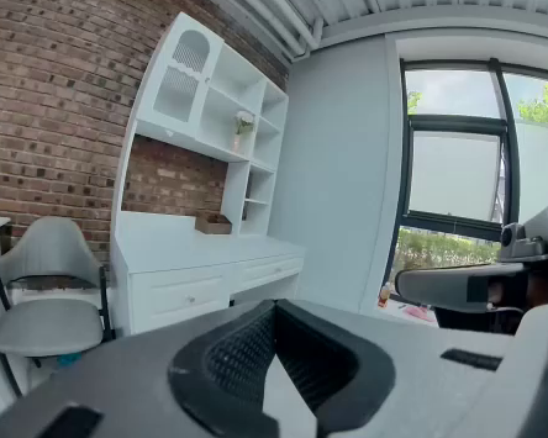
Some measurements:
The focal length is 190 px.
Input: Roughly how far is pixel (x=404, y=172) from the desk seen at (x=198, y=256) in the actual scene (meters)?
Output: I'd say 1.586 m.
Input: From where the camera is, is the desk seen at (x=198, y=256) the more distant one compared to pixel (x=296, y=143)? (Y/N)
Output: N
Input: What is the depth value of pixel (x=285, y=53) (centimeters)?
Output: It's 150.1 cm away.
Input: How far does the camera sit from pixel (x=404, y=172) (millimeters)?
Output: 1322 mm, roughly.
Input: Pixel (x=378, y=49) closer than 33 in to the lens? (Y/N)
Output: N
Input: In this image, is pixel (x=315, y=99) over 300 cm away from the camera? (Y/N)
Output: N
